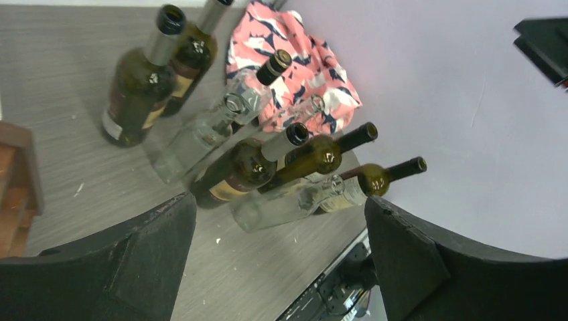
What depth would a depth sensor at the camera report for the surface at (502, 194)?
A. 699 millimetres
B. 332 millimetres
A.
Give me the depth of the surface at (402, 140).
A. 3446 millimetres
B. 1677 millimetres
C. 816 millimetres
C.
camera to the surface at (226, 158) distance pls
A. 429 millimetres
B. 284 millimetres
A.
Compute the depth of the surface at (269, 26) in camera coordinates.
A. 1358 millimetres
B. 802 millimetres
B.
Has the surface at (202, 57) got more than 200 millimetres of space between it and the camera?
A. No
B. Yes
B.
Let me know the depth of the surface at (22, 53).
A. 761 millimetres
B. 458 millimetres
B.
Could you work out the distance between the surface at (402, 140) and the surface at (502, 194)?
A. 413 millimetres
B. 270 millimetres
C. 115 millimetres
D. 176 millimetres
B.
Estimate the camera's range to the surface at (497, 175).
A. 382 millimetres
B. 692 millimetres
B.
